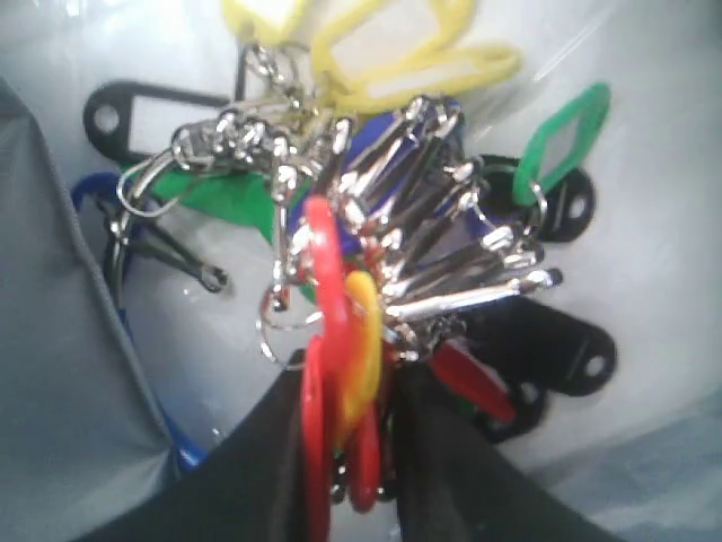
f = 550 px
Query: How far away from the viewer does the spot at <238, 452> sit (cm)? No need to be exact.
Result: The depth is 8 centimetres.
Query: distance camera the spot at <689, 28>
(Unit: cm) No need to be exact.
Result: 20 centimetres from the camera.
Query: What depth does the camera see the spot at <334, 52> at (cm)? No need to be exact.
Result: I'd say 21 centimetres.
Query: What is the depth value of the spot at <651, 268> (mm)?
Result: I'd say 204 millimetres.
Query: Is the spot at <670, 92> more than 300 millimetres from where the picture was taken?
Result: no
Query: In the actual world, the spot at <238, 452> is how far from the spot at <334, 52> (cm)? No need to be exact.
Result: Just about 16 centimetres.
